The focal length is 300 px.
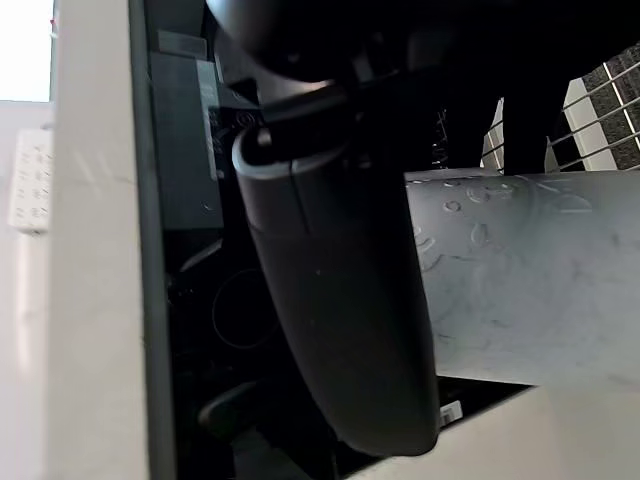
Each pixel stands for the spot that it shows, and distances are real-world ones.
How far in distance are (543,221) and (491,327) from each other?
32mm

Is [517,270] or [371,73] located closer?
[371,73]

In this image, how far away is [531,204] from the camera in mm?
84

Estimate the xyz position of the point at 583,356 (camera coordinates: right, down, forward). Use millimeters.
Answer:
(66, 29, 77)

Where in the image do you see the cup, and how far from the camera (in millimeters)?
[530, 291], 80 millimeters

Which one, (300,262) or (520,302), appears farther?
(520,302)

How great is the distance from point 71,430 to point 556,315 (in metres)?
0.21

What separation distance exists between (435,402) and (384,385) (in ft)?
0.05

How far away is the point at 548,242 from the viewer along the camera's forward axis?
80 millimetres

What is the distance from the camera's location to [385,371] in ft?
0.20

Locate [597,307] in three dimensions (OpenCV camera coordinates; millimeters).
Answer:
(69, 16, 76)

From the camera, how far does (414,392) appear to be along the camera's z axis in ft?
0.21

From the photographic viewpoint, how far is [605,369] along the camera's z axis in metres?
0.08

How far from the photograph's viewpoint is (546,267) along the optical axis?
0.260 ft

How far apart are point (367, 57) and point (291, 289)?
41 millimetres

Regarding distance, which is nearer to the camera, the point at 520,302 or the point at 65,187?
the point at 520,302

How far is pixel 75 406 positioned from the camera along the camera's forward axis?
15.0cm

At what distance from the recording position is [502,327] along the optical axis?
80 mm
